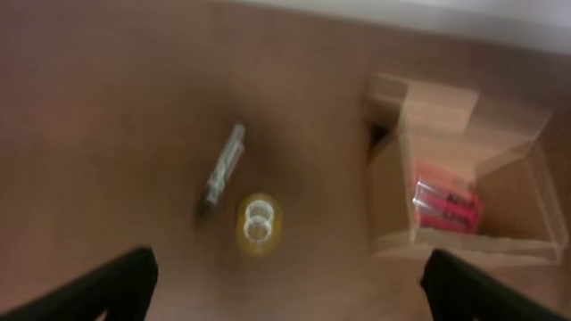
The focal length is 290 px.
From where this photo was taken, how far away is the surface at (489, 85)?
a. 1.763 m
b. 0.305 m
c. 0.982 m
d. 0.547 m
d.
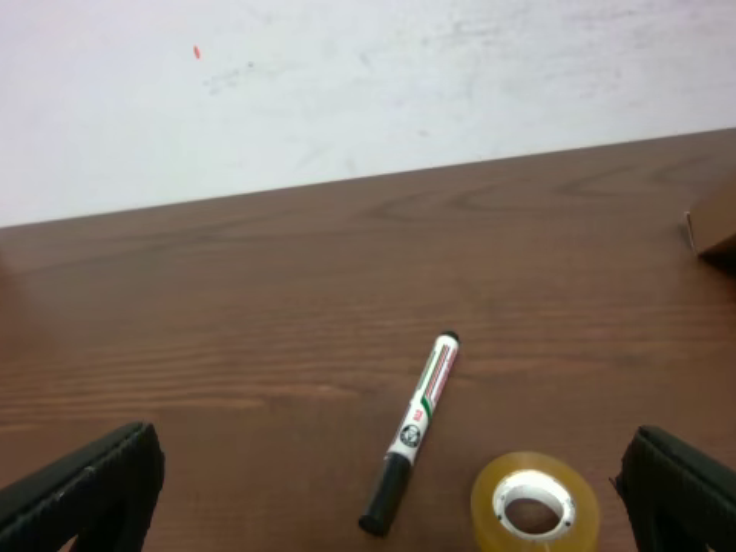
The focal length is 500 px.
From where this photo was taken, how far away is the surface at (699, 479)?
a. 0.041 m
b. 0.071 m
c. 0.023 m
b.
